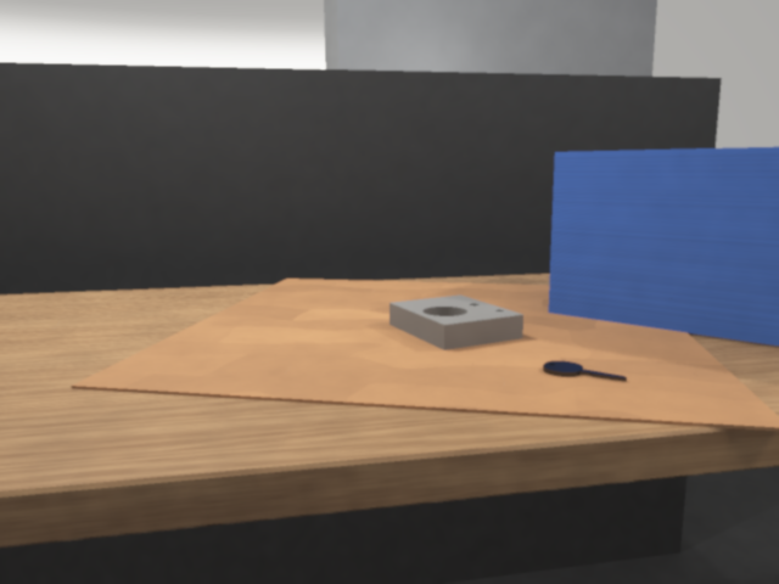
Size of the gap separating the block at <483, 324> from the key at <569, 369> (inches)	3
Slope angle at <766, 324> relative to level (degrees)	90
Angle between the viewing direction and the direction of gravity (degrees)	79
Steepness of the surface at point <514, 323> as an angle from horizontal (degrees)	89
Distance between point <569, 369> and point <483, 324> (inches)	4
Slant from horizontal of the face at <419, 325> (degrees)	90
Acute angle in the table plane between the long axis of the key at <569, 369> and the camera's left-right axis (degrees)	25
